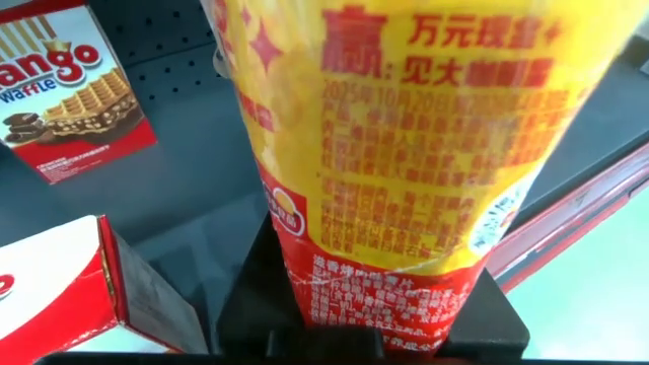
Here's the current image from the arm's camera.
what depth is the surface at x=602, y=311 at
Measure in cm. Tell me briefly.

Approximately 116.1 cm.

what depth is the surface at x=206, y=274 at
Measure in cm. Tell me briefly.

Approximately 24.3 cm.

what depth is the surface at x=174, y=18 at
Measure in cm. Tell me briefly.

Approximately 28.5 cm.

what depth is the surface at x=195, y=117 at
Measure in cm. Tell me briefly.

Approximately 33.6 cm.

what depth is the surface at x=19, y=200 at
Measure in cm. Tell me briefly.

Approximately 25.7 cm.

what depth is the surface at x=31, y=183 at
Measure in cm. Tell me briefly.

Approximately 26.7 cm.

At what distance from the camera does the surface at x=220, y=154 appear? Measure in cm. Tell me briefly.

Close to 31.1 cm.

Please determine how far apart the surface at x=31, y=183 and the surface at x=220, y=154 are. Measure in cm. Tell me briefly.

~14.9 cm

